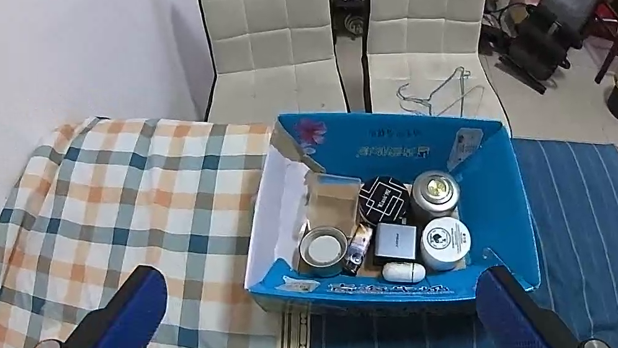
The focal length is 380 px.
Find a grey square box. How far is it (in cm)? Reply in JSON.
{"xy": [394, 241], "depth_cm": 49.5}
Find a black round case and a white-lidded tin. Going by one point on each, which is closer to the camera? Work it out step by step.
Black round case: at (385, 201), depth ≈ 53.2 cm
White-lidded tin: at (447, 241), depth ≈ 47.4 cm
Depths: 47.4 < 53.2
Answer: white-lidded tin
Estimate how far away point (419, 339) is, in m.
0.44
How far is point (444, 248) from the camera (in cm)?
46.9
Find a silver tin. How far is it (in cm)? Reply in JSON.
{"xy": [435, 191], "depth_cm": 50.1}
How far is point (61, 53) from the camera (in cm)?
64.9
